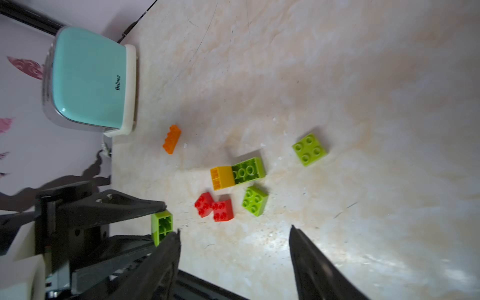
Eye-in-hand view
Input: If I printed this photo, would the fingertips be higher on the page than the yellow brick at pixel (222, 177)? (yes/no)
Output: No.
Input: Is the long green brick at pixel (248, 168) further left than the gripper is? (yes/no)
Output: no
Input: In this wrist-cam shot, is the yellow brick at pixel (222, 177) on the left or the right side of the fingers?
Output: The yellow brick at pixel (222, 177)? left.
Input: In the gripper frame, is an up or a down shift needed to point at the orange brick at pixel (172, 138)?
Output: Move down.
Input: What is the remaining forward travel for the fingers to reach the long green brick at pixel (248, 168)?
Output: 16.4 centimetres along the approach axis.
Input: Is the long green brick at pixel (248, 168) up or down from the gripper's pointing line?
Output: It's down.
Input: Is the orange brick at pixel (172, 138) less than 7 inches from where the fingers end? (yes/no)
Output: no
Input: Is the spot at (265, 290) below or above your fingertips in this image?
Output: The spot at (265, 290) appears below the fingertips in the image.
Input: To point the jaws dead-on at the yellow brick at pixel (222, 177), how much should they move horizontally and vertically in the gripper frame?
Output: Go 2.1 centimetres to the left and 7.0 centimetres down.
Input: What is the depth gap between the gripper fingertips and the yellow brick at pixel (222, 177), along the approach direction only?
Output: Around 14.7 centimetres to go.
